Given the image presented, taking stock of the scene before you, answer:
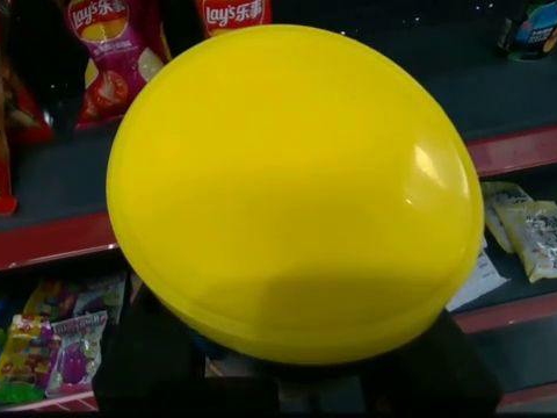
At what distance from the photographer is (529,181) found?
94.8 centimetres

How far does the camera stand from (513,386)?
1.037 m

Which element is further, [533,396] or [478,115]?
[533,396]

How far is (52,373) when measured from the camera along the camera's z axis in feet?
2.130

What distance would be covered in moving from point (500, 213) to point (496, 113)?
490 millimetres

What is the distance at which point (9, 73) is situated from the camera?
0.475 metres

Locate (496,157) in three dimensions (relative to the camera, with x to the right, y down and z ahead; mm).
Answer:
(225, -53, 414)

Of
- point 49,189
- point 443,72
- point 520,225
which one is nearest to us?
point 49,189

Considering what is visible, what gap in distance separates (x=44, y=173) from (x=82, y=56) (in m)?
0.218

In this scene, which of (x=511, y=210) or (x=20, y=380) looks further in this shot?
(x=511, y=210)

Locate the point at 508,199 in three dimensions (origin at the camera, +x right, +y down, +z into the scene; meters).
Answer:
(0.517, -0.022, 0.902)

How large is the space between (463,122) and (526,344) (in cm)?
95.0

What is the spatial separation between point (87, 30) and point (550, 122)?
53.4cm

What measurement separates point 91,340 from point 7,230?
0.396 m

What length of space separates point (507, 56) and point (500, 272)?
0.427 m

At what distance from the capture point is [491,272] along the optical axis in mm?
769

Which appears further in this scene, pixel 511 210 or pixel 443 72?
pixel 511 210

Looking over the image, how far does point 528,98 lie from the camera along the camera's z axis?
1.531 ft

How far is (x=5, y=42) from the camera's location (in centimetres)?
46.3

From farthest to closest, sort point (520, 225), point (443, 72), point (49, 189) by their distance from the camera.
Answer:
1. point (520, 225)
2. point (443, 72)
3. point (49, 189)

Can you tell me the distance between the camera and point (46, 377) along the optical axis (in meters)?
0.645

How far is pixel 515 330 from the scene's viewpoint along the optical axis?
1.127 m

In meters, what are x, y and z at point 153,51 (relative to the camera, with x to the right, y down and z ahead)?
(-0.166, -0.209, 0.490)
